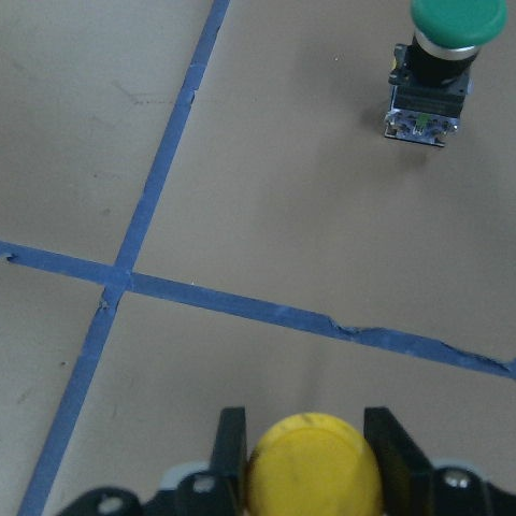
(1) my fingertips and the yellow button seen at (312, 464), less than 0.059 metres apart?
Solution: yes
